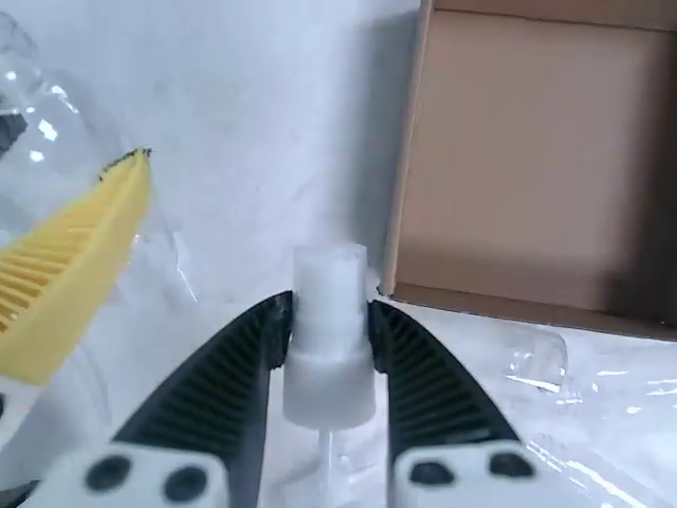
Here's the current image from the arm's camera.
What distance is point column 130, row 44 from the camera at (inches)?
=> about 11.7 in
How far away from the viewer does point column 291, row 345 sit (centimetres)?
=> about 13.5 cm
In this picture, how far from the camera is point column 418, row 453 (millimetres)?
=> about 80 mm
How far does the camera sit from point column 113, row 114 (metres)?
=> about 0.299 m
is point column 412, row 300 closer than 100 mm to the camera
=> no
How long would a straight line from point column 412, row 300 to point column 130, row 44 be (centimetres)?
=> about 23.0 cm
